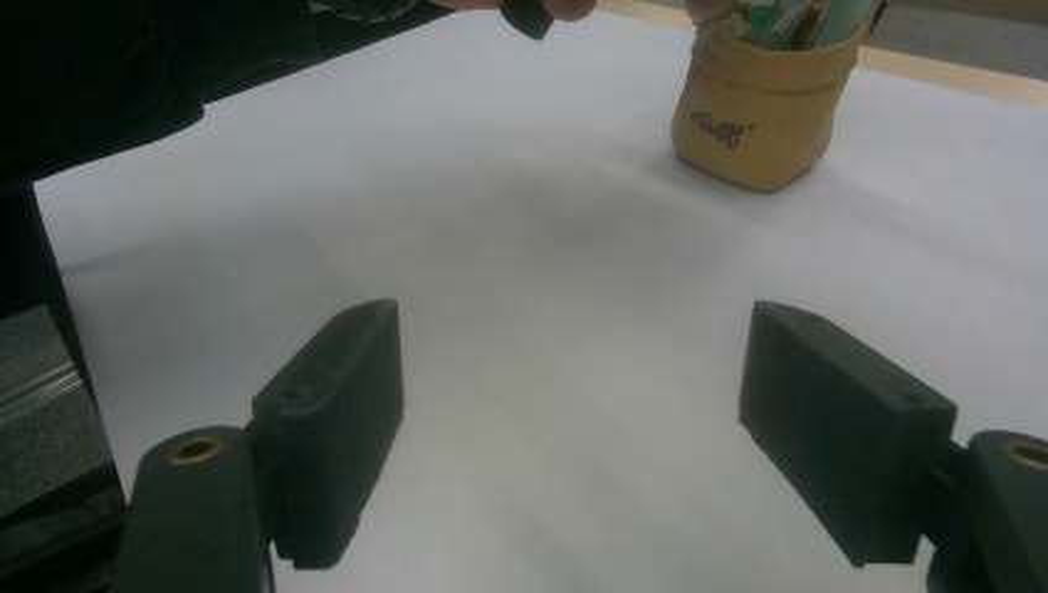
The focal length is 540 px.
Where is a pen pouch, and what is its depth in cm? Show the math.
Position in the image: (762, 92)
Endpoints: (687, 77), (833, 116)
Span in pixels = sqrt((833 - 687)^2 + (116 - 77)^2) = 151 px
Physical span: about 7.6 cm
Depth = focal length * physical span / span in pixels = 540 * 7.6 / 151 = 27.2 cm
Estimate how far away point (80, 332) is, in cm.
27.0
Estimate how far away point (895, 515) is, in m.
0.07
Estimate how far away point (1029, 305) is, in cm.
22.1
